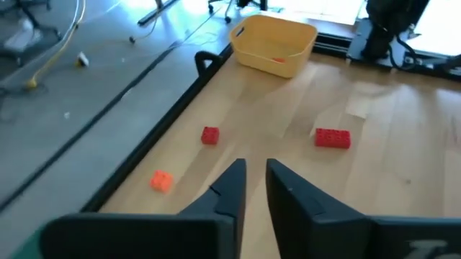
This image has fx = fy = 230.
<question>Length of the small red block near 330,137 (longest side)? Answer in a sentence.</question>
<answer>The estimated length of the small red block near 330,137 is 6.4 centimeters.</answer>
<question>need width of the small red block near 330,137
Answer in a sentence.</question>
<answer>To grasp the small red block near 330,137, the gripper must open about 3.5 centimeters.</answer>
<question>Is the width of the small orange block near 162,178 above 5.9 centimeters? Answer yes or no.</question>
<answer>No</answer>
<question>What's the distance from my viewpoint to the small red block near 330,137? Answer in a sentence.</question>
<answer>From the viewpoint of this photo, the small red block near 330,137 is 45.8 centimeters away.</answer>
